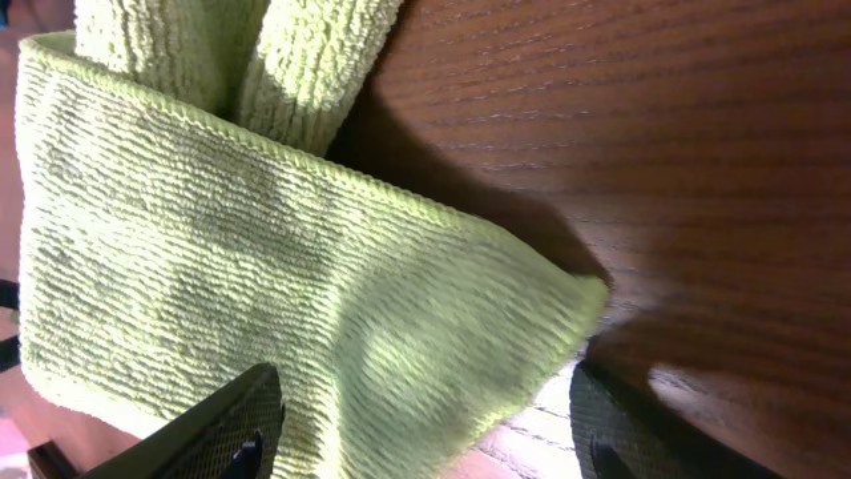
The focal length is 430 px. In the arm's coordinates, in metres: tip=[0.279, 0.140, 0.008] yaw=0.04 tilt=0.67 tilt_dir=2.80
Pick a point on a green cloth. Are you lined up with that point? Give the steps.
Green cloth: at (222, 254)
Where the gripper would land if it went straight down: (421, 395)
Gap right in the image ≈ -0.047 m
Gap up in the image ≈ 0.029 m
Image right, in the arm's axes = (cos(yaw), sin(yaw)) = (cos(0.04), sin(0.04)) = (0.999, 0.040)
Image up, in the arm's axes = (-sin(yaw), cos(yaw)) = (-0.040, 0.999)
Move = gap right × image right + gap up × image up = -0.047 × (0.999, 0.040) + 0.029 × (-0.040, 0.999) = (-0.048, 0.027) m
Target = tip + move = (0.279, 0.140) + (-0.048, 0.027) = (0.231, 0.167) m
Length of the move = √((-0.048)² + 0.027²) = 0.055 m
Lined up (within 0.02 m)? 0.055 ≥ 0.02, so no
